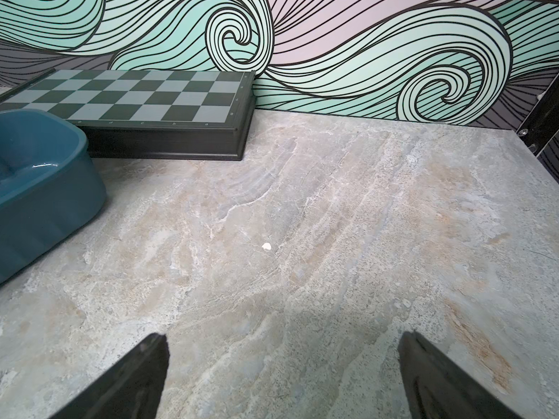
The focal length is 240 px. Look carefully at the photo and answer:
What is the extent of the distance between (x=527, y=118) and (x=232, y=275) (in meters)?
0.497

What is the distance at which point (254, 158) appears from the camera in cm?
30.4

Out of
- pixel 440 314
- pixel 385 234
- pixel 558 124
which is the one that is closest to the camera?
pixel 440 314

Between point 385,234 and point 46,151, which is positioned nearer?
point 385,234

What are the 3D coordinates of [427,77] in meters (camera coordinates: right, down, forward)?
(0.238, -0.198, 0.386)

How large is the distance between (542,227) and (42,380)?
0.435m

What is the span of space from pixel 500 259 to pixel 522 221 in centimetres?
6.2

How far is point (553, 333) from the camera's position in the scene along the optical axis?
0.591 ft

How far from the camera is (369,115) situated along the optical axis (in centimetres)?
43.6

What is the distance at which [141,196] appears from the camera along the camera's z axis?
0.860 ft

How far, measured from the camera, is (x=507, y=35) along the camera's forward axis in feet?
1.085

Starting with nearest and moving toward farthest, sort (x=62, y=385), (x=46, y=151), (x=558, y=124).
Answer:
(x=62, y=385) < (x=46, y=151) < (x=558, y=124)

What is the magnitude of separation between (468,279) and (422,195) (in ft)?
0.305

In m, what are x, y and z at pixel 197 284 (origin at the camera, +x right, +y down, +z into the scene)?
(-0.067, 0.057, 0.196)

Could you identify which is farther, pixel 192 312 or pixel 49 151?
pixel 49 151

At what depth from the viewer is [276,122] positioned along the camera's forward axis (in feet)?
1.189

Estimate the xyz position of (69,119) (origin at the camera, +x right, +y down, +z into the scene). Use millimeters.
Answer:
(-253, -101, 288)

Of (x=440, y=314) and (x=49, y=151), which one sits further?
(x=49, y=151)

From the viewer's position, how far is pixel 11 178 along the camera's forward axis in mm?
274

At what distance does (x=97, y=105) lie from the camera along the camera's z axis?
12.22 inches

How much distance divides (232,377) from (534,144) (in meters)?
0.478

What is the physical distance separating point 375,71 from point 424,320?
36.2 cm

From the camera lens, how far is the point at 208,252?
21.5 cm
